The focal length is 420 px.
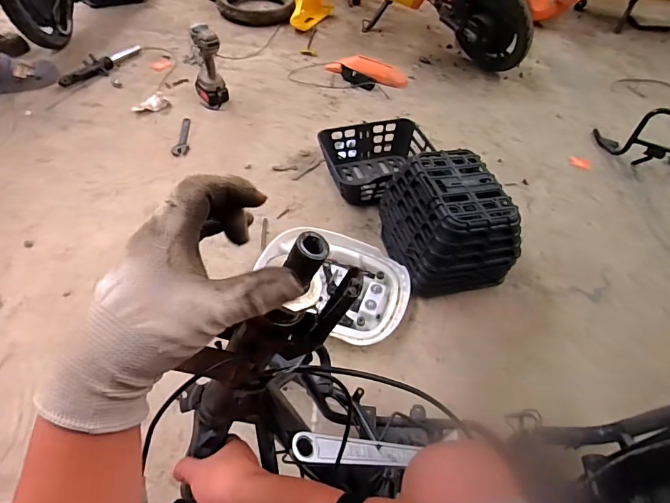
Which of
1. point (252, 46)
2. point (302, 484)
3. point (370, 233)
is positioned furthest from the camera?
point (252, 46)

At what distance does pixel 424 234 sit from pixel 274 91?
1082 mm

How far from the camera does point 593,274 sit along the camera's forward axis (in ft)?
4.29

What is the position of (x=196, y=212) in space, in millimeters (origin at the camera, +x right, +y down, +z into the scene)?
(-82, -23, 251)

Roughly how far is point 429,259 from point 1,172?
134.9cm

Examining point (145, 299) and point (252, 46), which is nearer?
point (145, 299)

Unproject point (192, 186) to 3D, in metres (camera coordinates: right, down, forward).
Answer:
(-0.085, -0.039, 0.256)

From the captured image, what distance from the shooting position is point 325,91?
178.6 centimetres

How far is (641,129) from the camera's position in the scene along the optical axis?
4.817 ft

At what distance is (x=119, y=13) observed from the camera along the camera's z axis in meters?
2.18

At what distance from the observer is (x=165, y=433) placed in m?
0.85

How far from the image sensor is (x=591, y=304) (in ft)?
3.86

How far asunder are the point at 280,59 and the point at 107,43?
2.743 feet

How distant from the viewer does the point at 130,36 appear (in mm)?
2065

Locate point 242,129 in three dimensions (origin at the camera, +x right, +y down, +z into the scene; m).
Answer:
(-0.334, -0.446, 1.549)

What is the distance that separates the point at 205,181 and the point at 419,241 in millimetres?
811

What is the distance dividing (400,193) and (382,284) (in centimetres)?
24.5

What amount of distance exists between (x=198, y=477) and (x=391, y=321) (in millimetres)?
644

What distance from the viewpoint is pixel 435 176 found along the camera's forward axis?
3.416 feet

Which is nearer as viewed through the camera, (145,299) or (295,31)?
(145,299)

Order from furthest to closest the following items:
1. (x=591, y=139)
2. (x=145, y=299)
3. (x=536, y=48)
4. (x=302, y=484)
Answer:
1. (x=536, y=48)
2. (x=591, y=139)
3. (x=302, y=484)
4. (x=145, y=299)

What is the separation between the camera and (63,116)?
1.57 m

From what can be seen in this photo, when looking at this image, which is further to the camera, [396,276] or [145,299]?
[396,276]
